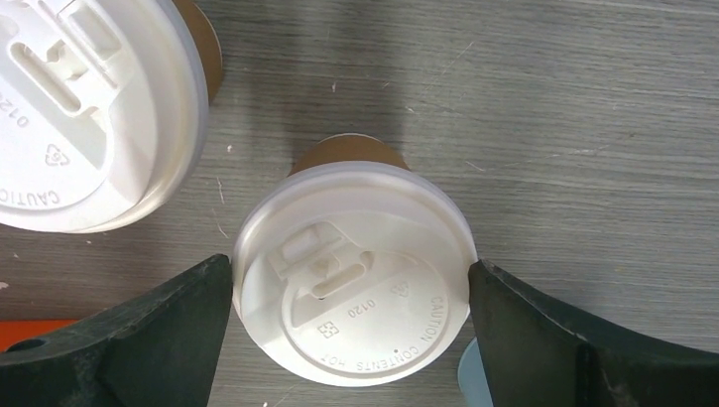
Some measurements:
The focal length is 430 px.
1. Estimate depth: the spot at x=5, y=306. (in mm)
260
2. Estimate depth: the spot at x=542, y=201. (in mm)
245
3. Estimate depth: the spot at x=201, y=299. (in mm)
116
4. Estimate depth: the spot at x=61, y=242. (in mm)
244
